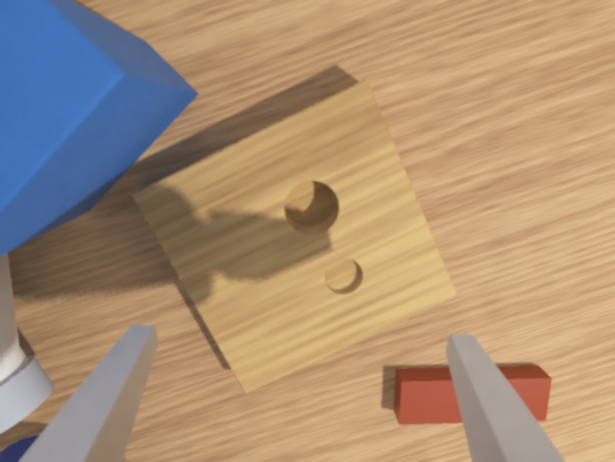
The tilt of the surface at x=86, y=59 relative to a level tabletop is 0 deg.
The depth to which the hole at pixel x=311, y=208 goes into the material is 1.4 cm.
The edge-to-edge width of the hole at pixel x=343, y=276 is 1.4 cm.
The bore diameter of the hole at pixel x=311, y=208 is 1.9 cm.
